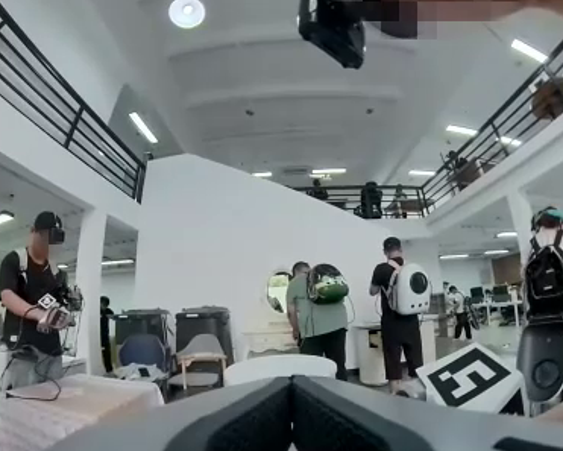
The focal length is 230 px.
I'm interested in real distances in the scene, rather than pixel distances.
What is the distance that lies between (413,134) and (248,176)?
382.7 cm

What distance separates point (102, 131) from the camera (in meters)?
2.480

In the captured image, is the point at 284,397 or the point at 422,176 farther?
the point at 422,176

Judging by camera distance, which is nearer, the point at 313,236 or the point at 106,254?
the point at 313,236

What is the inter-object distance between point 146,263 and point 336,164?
468.4 cm

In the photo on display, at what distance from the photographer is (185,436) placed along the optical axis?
4.8 centimetres

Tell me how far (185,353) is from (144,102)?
12.776ft

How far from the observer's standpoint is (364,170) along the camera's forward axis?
5763 millimetres

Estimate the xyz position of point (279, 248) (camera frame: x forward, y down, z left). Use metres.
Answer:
(2.781, 0.275, 0.020)

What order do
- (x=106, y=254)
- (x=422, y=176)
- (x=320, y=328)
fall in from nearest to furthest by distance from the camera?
(x=320, y=328) < (x=106, y=254) < (x=422, y=176)

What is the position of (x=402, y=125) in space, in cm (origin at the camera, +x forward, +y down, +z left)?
(441.2, -218.2, -247.7)

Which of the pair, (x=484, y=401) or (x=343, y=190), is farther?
(x=343, y=190)

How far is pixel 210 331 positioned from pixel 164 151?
3.991 m

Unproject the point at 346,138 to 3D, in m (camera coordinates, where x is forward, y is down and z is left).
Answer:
(4.925, -1.932, -1.401)

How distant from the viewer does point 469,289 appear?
4.389 m

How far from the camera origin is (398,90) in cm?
378.2

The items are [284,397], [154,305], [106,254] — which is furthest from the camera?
[106,254]

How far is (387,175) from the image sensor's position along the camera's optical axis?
18.820ft

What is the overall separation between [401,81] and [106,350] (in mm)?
5924

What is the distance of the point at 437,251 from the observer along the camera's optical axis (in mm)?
4272

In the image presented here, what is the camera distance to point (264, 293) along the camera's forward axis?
2551 mm

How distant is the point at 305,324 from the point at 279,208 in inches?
64.72

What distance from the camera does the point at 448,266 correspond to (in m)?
4.632
